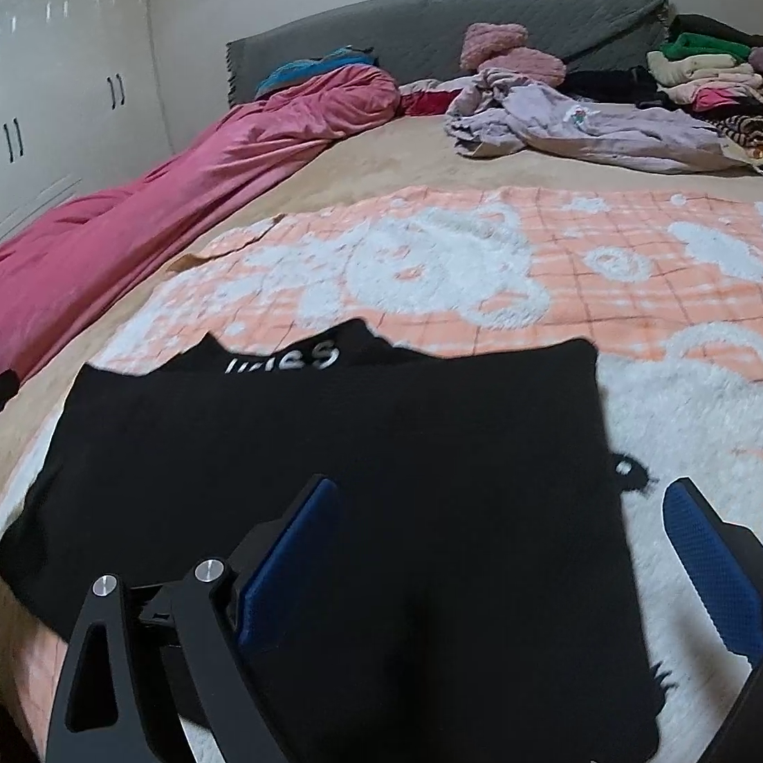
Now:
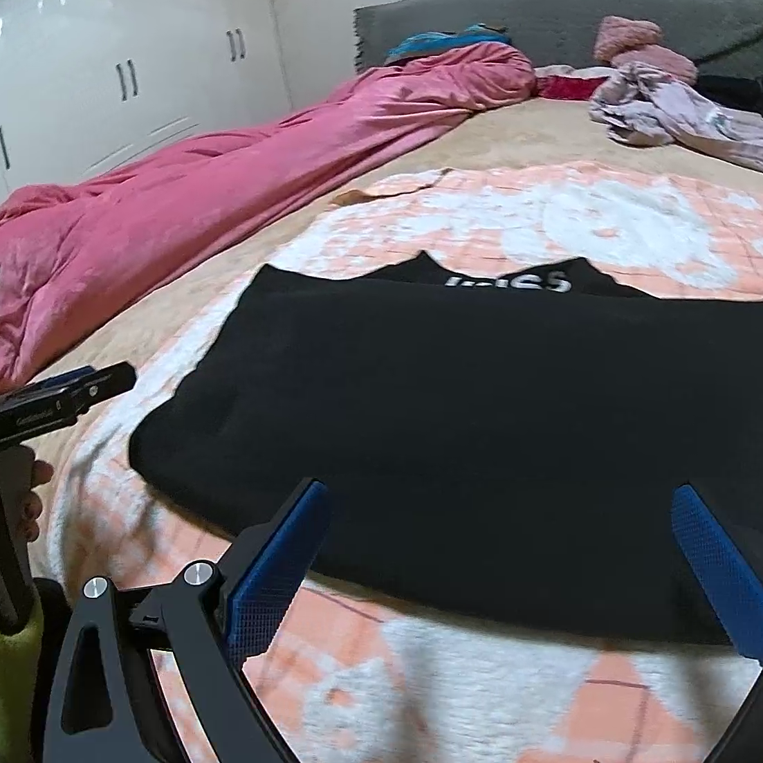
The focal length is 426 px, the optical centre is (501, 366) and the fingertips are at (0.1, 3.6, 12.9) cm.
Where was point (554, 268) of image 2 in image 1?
[322, 338]
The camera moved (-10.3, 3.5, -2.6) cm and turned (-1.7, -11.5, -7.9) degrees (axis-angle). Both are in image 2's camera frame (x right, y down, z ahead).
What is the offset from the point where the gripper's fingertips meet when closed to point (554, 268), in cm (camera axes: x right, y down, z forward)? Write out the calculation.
In image 1: (322, 338)
Lens distortion: too large to triangulate
Depth ~ 31.7 cm
Right of the camera ~ 4.0 cm
Down from the camera ~ -7.5 cm
Offset = (right, down, depth) - fingertips = (4.0, -7.5, 31.7) - (0.1, 3.6, 12.9) = (3.9, -11.1, 18.8) cm
Between the fingers? no
